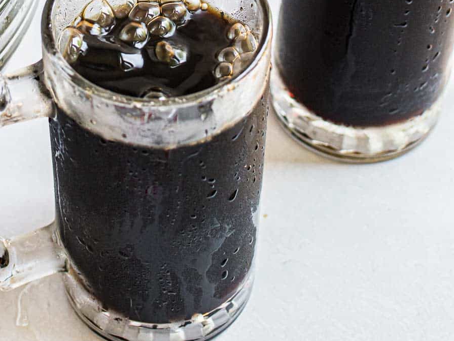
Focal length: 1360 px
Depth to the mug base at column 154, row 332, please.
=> 54.4 cm
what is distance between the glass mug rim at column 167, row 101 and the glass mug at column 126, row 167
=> 3.4 cm
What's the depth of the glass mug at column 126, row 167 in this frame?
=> 48.1 cm
